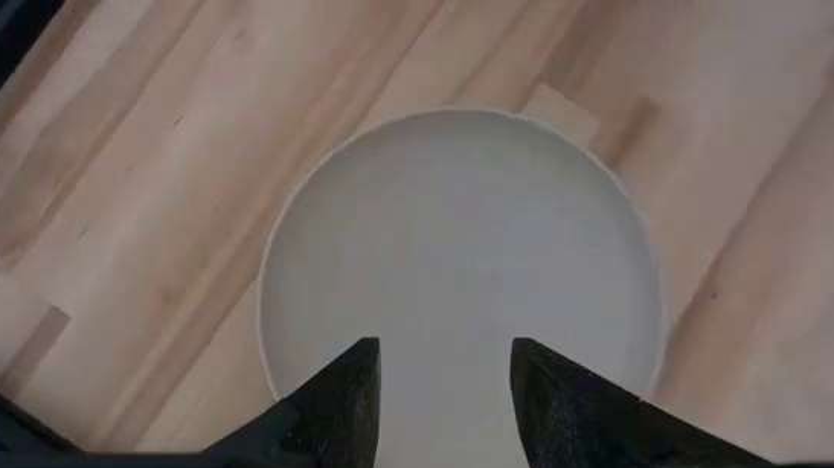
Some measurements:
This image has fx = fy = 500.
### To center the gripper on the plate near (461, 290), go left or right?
Right

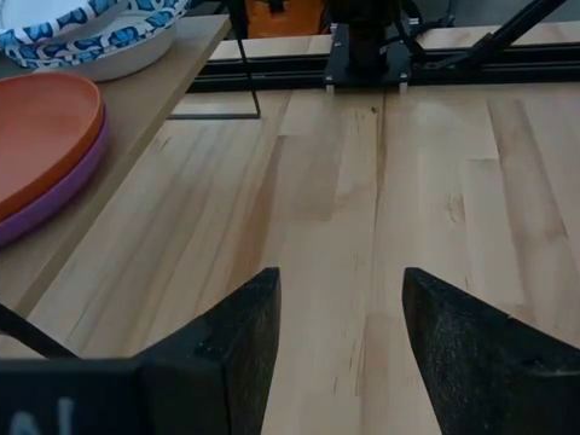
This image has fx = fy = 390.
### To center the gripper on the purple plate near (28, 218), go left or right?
Left

